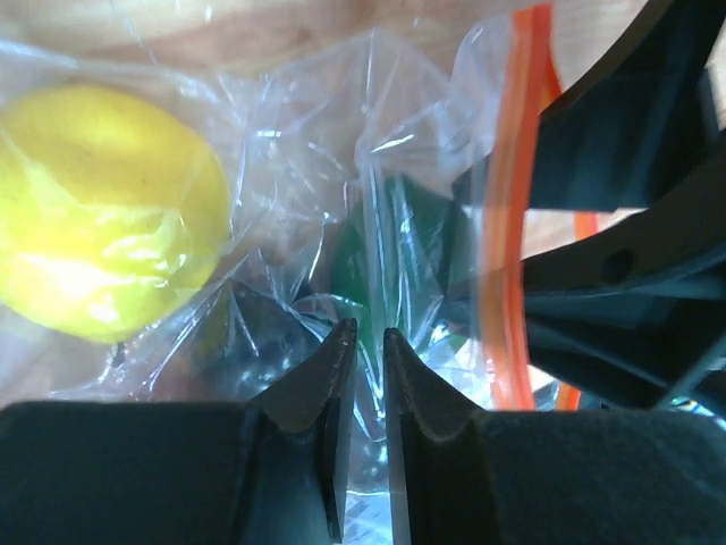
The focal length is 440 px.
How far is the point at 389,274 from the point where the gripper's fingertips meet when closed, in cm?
2.2

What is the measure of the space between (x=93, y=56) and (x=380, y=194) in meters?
0.109

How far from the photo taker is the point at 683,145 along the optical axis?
145 mm

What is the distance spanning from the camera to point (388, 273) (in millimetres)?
155

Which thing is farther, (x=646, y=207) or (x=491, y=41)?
(x=491, y=41)

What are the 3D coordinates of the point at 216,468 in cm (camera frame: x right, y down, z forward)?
(-1.1, 1.4, 3.2)

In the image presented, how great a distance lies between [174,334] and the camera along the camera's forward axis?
0.171 metres

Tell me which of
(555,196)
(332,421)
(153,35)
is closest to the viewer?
(332,421)

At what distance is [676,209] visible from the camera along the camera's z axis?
0.282ft

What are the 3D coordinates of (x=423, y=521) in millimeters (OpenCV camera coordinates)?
(7, 34, 61)

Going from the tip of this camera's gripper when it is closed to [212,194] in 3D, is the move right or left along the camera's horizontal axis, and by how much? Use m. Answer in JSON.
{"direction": "left", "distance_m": 0.056}

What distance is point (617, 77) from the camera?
13.4 centimetres

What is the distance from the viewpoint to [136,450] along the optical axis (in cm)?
3.2

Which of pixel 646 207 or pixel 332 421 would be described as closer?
pixel 332 421

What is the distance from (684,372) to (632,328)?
0.058 feet

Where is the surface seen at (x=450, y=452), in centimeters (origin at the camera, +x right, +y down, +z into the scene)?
(0.8, 1.7, 4.3)

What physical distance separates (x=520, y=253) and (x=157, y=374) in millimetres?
143

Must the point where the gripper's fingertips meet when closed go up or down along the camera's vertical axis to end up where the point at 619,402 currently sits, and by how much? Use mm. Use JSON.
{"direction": "down", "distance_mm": 20}

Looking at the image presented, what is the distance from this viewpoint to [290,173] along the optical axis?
0.186 meters

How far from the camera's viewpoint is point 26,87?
0.480 feet

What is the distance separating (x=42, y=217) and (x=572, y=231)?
268 mm

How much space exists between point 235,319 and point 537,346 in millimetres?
112

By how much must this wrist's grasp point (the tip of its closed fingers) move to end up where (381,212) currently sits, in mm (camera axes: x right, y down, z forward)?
(5, -41, 9)

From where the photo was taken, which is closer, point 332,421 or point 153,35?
point 332,421

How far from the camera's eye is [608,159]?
0.158 meters

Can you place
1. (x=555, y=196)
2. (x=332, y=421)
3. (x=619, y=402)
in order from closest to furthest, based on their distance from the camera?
(x=332, y=421), (x=619, y=402), (x=555, y=196)

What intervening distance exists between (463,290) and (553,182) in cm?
6.6
